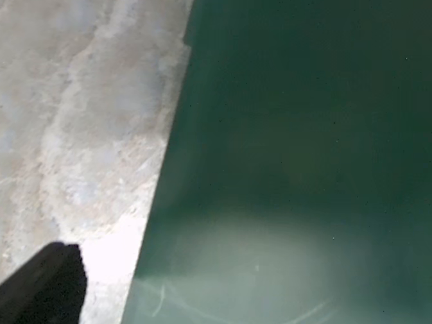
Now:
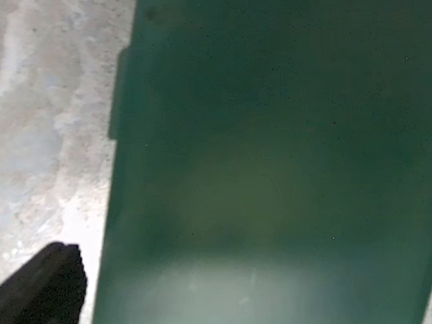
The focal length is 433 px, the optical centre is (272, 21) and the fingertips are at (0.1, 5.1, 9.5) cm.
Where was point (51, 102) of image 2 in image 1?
[157, 45]
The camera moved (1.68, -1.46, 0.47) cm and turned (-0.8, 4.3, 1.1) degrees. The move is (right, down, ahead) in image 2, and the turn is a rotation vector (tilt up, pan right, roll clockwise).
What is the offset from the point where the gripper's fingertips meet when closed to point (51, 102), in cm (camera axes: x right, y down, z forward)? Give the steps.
Same point in image 1: (157, 45)
Lens distortion: small
Without the rotation = (157, 45) rotated by (0.8, -4.3, -1.1) degrees = (122, 42)
Parallax in x = 122 - 51 = 71 px
Pixels from centre = 122 - 272 = -150 px
Depth = (focal length * move right - pixels from centre * move ahead) / parallax = (433 * 1.68 - (-150) * 0.47) / 71 = (727.44 - (-70.5)) / 71 = 797.94 / 71 = 11.2 cm
Right of the camera = (x - centre x) * depth / focal length = (51 - 272) * 11.2 / 433 = -5.7 cm
Down from the camera = (y - centre y) * depth / focal length = (102 - 21) * 11.2 / 433 = 2.1 cm
Offset = (right, down, depth) - fingertips = (-5.7, 2.1, 11.2) - (0.1, 5.1, 9.5) = (-5.8, -3.0, 1.7) cm
Would the fingertips close on that exact spot? no
